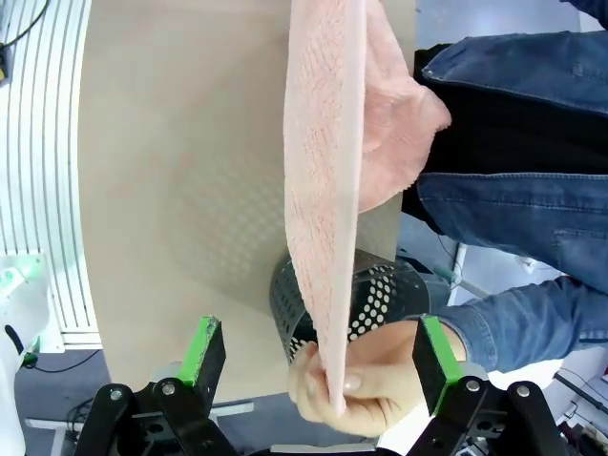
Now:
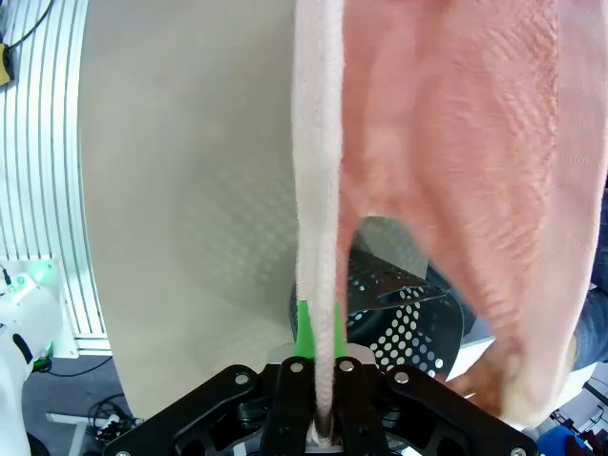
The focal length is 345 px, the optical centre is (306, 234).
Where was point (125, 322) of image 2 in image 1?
[114, 311]
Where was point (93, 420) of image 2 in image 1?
[71, 424]
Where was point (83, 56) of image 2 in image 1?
[82, 58]
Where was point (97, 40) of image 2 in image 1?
[95, 43]
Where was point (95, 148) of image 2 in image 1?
[91, 144]
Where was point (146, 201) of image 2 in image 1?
[138, 195]
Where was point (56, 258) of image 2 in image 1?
[44, 252]
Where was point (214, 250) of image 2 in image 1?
[199, 240]
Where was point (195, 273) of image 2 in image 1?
[181, 262]
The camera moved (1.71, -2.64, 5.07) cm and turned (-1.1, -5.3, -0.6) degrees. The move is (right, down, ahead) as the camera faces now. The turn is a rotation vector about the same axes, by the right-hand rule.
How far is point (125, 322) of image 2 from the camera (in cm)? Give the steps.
Same point in image 1: (114, 311)
Lens distortion: too large to triangulate
Depth ≈ 51.3 cm
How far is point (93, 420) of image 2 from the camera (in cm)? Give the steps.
Same point in image 1: (71, 424)
Lens distortion: too large to triangulate
Depth ≈ 147.5 cm
